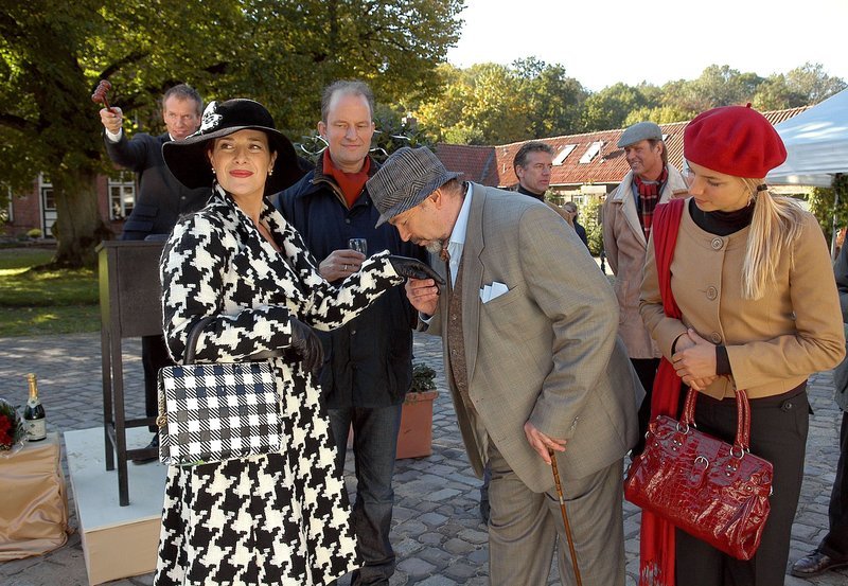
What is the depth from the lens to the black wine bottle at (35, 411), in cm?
392.8
